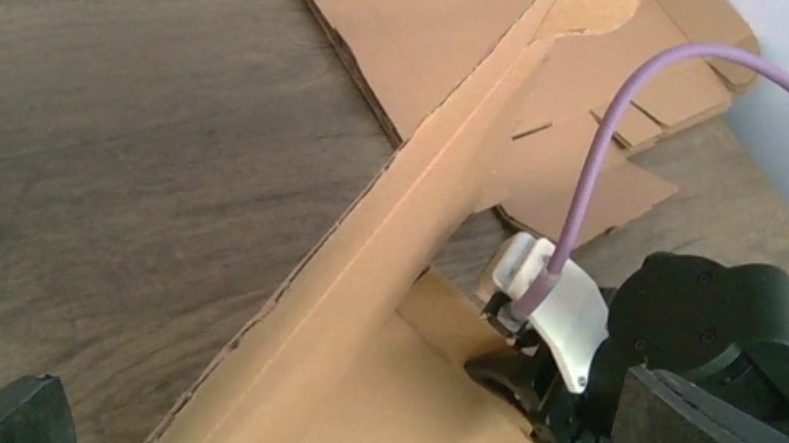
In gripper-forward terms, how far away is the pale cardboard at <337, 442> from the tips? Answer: 0.230 meters
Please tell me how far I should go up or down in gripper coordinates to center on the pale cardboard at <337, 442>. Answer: 0.254 meters down
